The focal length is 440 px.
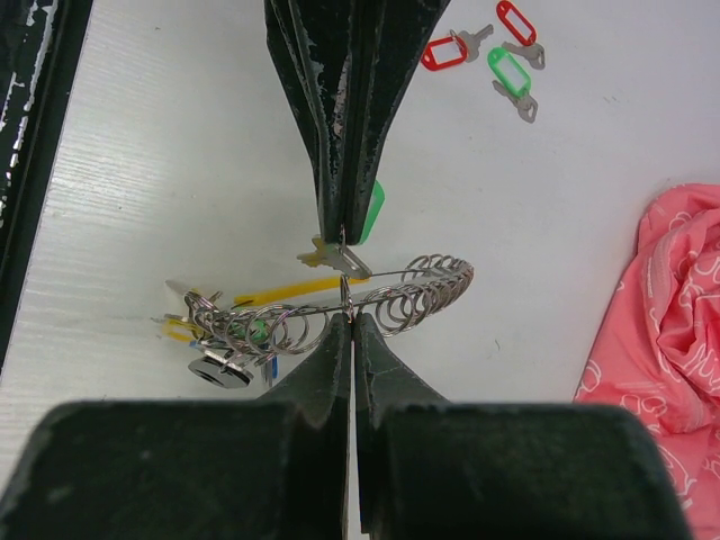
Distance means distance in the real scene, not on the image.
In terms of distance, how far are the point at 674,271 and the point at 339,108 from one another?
0.406 m

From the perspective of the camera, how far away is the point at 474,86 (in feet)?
1.187

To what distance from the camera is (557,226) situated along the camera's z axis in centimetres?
38.7

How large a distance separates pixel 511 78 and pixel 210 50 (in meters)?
0.253

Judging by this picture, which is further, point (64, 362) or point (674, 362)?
point (674, 362)

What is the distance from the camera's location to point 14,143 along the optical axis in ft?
0.701

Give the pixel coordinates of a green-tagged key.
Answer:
(371, 215)

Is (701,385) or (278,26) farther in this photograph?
(701,385)

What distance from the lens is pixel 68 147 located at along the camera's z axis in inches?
8.86

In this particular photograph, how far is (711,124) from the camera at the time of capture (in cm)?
53.6

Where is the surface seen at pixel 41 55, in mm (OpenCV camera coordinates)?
(-164, -111, 224)

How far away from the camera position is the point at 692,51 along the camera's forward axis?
538 millimetres

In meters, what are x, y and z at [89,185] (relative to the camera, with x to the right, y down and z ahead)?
(-0.141, -0.045, 0.228)

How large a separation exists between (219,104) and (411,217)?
146 millimetres

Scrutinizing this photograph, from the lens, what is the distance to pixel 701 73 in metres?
0.541

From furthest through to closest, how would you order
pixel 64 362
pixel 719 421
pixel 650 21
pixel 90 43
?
pixel 650 21
pixel 719 421
pixel 90 43
pixel 64 362

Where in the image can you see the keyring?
(345, 293)

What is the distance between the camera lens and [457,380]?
319mm

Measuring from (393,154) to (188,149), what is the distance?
0.139 meters
